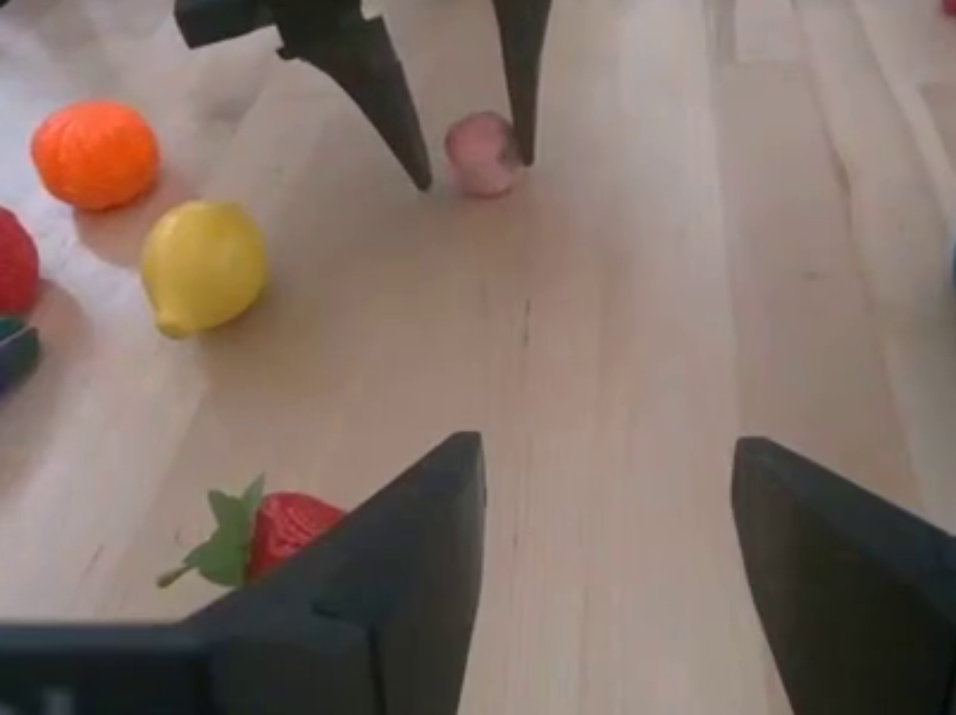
[request] If objects were handed over in order from the top of the image to the bottom, which of the small strawberry located at (272, 523) or the lemon located at (203, 249) would be handed over first?
(1) the small strawberry (2) the lemon
[reply] (2) the lemon
[request] Could the gripper sweep through the whole right half of the photo and hit the small strawberry located at (272, 523)?
(1) no (2) yes
[reply] (1) no
[request] Within the frame, could more equal-width items be lined up side by side to the right of the lemon located at (203, 249) than to its left?
(1) no (2) yes
[reply] (2) yes
